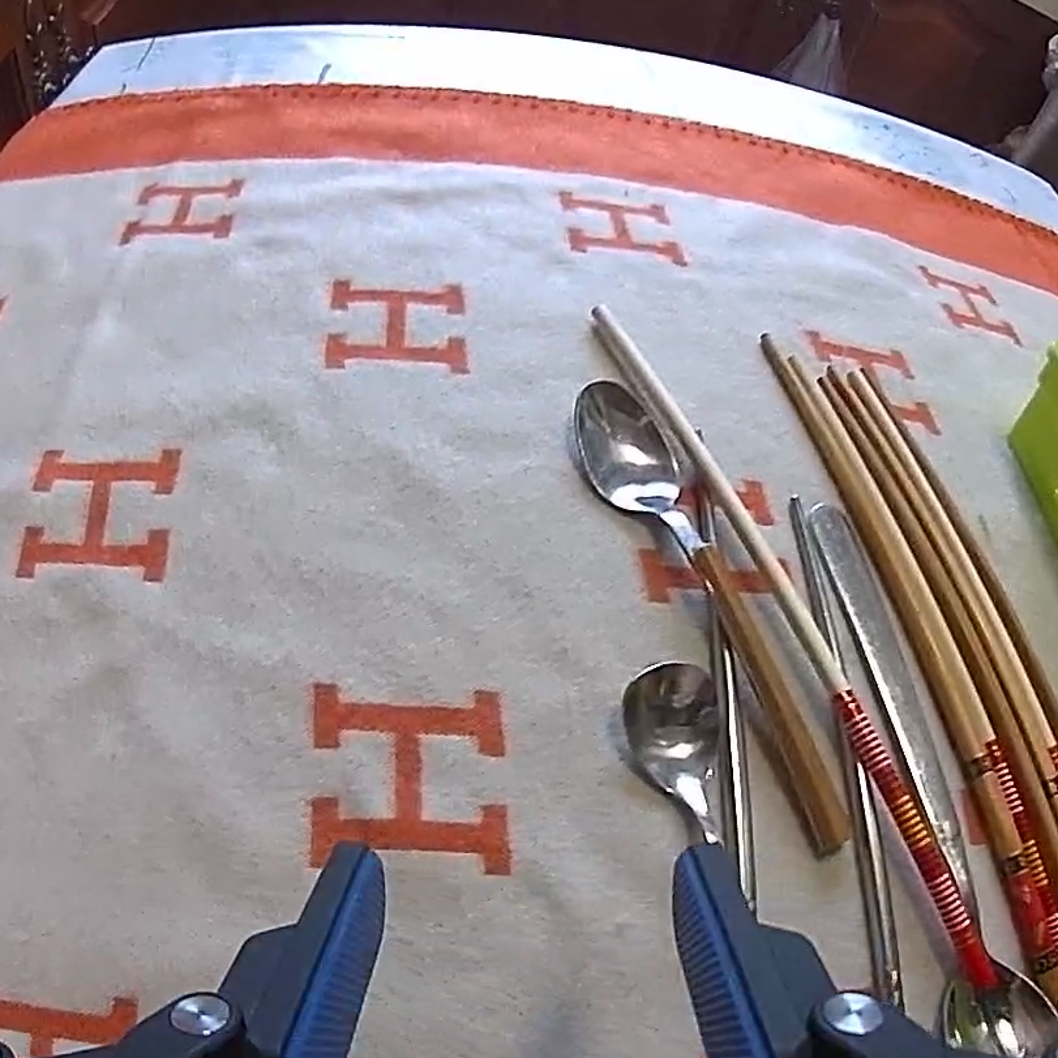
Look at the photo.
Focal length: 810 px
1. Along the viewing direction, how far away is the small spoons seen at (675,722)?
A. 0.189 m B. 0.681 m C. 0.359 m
A
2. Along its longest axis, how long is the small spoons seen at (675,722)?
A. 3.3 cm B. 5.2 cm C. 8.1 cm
A
